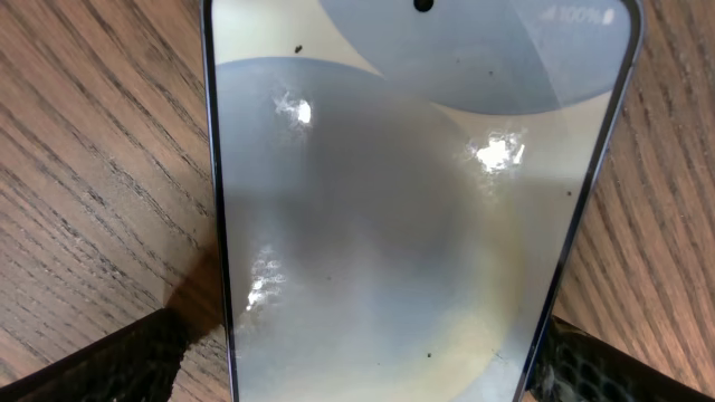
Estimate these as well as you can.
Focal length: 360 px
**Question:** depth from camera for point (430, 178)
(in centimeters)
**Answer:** approx. 8.0 cm

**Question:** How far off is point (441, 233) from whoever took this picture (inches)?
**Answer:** approx. 3.3 in

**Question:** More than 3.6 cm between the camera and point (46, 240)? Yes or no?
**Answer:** yes

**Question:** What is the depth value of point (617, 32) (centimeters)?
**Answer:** approx. 7.0 cm

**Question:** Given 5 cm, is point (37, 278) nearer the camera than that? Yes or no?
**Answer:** no

